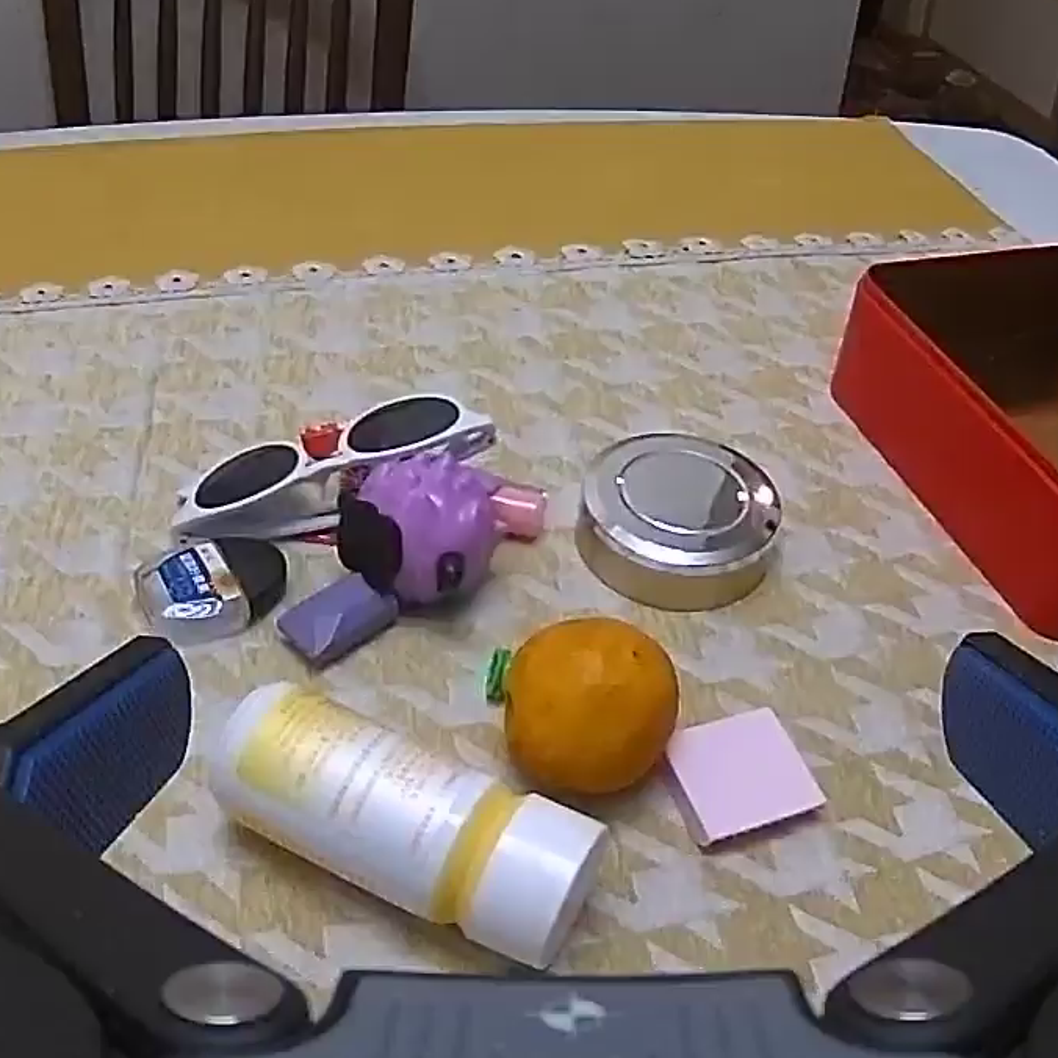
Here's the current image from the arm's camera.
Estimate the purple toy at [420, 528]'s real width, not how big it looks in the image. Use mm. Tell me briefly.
Somewhere near 55 millimeters.

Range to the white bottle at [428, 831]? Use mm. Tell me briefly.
Around 279 millimeters.

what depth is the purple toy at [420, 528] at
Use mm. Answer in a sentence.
It's 378 millimeters away.

